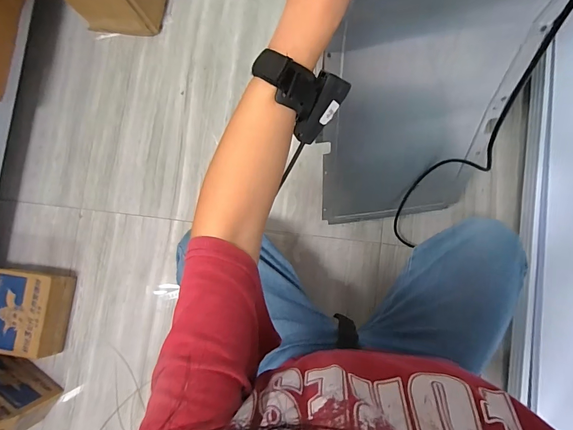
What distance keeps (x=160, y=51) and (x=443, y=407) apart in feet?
3.51

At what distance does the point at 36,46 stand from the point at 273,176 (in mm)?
1091

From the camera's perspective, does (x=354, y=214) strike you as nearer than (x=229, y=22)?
Yes

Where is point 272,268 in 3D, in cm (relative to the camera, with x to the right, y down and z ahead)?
(-2.7, 10.0, 65.4)

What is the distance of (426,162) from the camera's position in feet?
2.43

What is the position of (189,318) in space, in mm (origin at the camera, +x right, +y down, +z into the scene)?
(-74, 79, 263)

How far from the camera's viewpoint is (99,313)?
92.4 cm

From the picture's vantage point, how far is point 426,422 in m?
0.24

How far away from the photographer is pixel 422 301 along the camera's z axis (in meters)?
0.63

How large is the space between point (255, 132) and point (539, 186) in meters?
0.74

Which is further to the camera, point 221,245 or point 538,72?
point 538,72

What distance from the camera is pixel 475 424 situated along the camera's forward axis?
239 mm

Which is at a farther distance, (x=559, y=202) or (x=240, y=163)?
(x=559, y=202)

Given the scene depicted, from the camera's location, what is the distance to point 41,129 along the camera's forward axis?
97.4 cm

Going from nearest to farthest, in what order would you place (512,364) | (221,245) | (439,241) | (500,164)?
1. (221,245)
2. (439,241)
3. (512,364)
4. (500,164)

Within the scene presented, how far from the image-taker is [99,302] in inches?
36.48

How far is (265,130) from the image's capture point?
0.30m

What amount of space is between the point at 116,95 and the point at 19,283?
1.831 ft

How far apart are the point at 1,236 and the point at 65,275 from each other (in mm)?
205

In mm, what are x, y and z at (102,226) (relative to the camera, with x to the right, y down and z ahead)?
(-500, 31, 934)

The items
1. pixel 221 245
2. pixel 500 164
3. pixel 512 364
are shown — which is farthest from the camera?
pixel 500 164

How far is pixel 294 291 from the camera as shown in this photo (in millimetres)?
651

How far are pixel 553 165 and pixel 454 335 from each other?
1.633 feet
